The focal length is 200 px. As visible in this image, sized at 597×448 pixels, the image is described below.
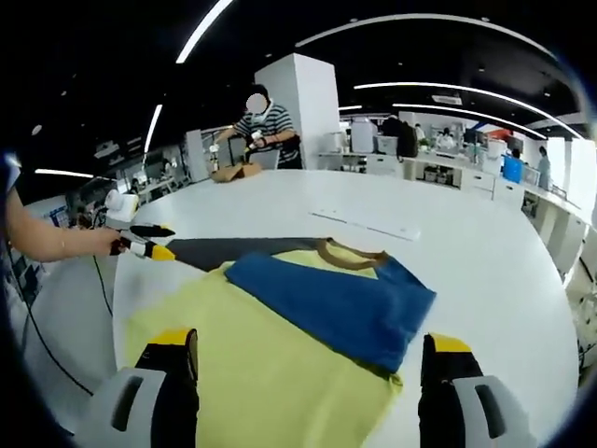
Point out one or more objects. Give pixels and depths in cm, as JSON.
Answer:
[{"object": "yellow shirt", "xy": [261, 364], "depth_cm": 18.6}]

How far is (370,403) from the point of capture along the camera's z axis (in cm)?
13.3

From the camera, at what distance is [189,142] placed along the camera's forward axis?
4681mm

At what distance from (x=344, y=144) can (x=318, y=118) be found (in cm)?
69.6

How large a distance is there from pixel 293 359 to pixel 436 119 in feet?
20.775

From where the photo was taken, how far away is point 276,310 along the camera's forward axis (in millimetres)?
259

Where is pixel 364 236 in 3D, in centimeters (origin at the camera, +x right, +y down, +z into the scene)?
(12.5, -1.0, 41.6)

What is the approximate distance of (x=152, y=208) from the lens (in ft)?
3.378

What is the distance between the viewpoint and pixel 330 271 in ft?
1.047

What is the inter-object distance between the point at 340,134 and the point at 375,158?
683 mm

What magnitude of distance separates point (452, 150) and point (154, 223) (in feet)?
19.609

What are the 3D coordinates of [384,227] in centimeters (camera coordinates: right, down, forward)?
(18.5, -3.3, 44.4)

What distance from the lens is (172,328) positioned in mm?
225

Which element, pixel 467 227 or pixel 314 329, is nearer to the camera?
pixel 314 329

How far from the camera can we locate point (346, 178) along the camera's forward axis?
91.0 cm

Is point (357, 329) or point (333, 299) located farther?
point (333, 299)

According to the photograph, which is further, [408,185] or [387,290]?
[408,185]

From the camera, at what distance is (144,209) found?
1081 mm
